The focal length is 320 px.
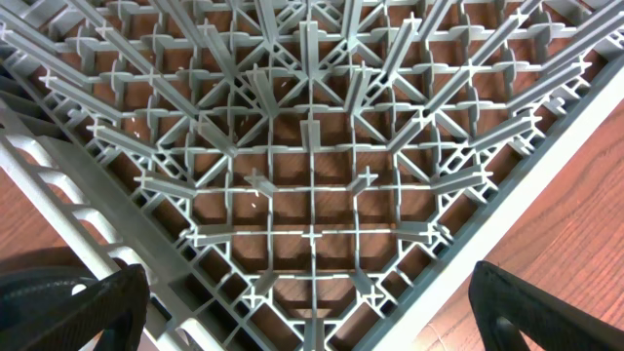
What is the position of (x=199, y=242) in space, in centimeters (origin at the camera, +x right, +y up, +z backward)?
(-9.0, -5.6, -25.8)

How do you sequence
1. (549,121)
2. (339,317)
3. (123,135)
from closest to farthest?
(123,135)
(339,317)
(549,121)

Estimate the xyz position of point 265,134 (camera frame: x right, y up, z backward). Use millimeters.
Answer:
(-41, 38, -300)

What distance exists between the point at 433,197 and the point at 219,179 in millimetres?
200

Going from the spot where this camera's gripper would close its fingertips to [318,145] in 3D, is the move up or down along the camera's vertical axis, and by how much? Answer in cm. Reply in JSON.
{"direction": "up", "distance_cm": 5.9}

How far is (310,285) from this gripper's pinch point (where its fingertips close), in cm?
20.3

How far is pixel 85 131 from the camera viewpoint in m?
0.306

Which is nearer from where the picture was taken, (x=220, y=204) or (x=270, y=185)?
(x=270, y=185)

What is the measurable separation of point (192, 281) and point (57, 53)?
0.270 meters

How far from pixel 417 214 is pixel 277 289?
14.6 cm

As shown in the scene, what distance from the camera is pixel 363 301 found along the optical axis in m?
0.284

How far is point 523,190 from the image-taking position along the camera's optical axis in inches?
10.50

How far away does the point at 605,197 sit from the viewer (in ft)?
0.963

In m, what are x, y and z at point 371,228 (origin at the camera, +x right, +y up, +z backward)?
(0.057, -0.049, -0.286)

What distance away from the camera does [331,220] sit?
29.5 cm

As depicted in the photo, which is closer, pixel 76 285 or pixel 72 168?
pixel 72 168

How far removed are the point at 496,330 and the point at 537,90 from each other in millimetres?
240

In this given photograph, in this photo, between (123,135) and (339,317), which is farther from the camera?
(339,317)

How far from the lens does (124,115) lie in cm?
30.1

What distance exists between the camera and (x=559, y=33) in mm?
298

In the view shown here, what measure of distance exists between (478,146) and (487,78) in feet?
0.264

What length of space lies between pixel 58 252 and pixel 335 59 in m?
0.322

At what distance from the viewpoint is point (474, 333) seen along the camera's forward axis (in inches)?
11.05

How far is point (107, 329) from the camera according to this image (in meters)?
0.079

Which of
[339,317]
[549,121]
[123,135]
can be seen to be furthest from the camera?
[549,121]

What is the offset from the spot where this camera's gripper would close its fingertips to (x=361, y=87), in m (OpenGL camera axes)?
(0.041, 0.103, -0.152)

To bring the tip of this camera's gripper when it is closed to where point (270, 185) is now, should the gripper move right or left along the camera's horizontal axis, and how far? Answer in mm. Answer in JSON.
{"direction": "left", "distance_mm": 31}
